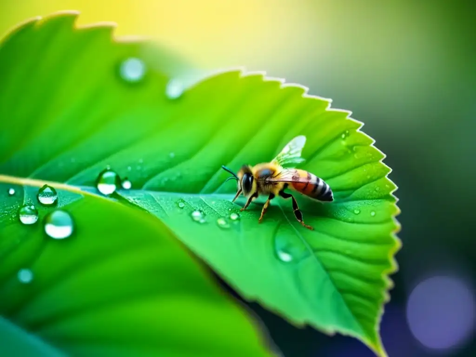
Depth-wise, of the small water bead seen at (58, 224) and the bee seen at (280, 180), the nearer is the small water bead.
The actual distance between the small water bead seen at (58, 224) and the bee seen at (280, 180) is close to 3 cm.
